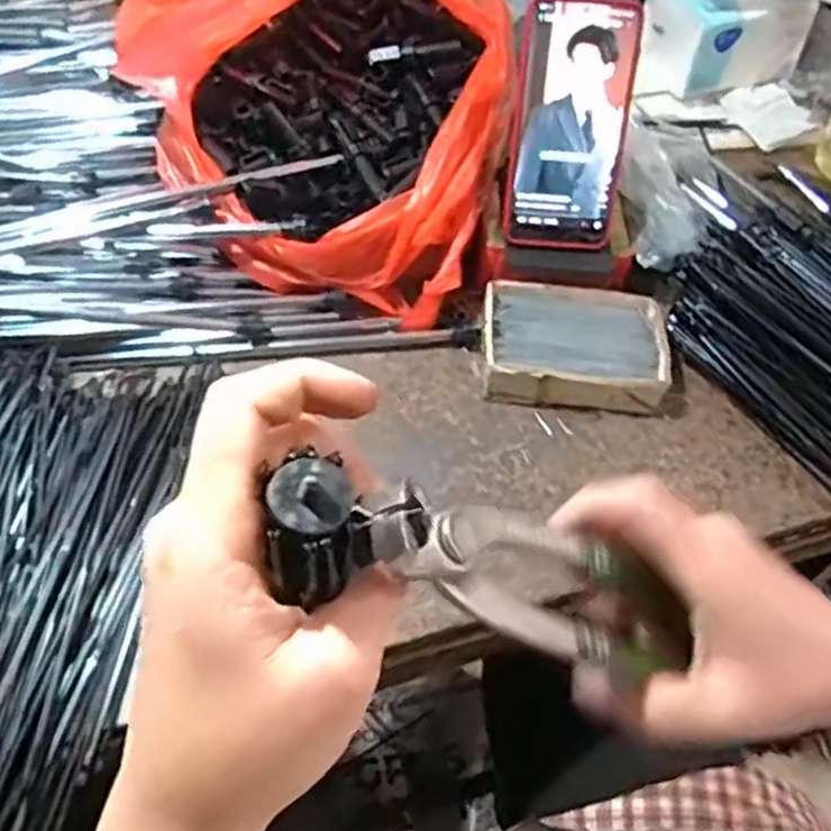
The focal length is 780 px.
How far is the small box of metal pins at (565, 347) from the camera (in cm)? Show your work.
Edges: (480, 339), (671, 357)
True span ≈ 14.0 cm
Span in the image = √((671 − 480)² + (357 − 339)²) = 192 px
Depth = focal length × true span ÷ span in the image = 780 × 14.0 ÷ 192 = 56.9 cm
